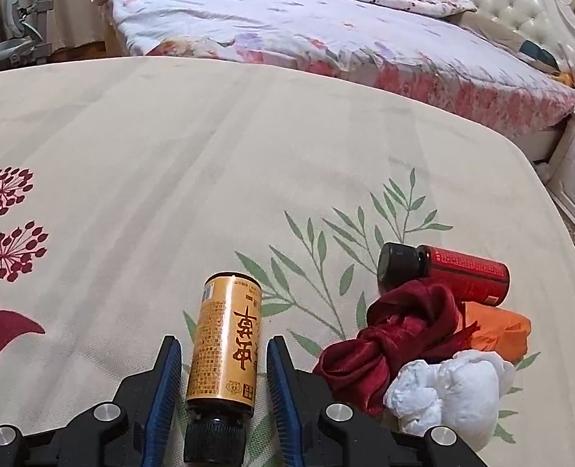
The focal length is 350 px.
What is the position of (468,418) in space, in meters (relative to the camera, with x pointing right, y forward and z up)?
(0.064, 0.094, -0.059)

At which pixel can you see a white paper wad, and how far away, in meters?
[450, 394], 0.099 meters

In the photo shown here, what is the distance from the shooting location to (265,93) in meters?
0.297

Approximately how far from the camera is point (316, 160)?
0.233 metres

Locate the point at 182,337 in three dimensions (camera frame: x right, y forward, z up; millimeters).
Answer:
(-42, 132, -42)

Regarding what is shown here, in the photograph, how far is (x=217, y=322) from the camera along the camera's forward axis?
0.363 ft

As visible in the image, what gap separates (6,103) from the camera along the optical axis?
0.875 ft

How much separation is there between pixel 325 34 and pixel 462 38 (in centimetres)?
87.4

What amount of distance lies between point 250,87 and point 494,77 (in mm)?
822

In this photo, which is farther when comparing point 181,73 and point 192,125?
point 181,73

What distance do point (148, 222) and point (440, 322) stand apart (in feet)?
0.486

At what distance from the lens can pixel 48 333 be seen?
0.392 ft

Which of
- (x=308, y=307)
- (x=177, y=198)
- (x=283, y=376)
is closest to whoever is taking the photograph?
(x=283, y=376)

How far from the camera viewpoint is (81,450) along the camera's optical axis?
0.052 metres

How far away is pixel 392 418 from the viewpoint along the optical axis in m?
0.113

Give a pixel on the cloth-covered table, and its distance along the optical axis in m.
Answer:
[201,151], 0.223 m

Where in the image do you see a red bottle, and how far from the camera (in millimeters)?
(459, 272), 153 millimeters

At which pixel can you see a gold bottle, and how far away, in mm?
(227,315), 113 mm

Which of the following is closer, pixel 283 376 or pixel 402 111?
pixel 283 376

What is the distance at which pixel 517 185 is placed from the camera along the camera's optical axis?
26.5 centimetres

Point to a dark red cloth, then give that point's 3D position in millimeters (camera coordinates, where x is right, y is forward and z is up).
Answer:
[399,332], at (44, 127, -37)

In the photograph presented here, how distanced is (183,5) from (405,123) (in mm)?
637
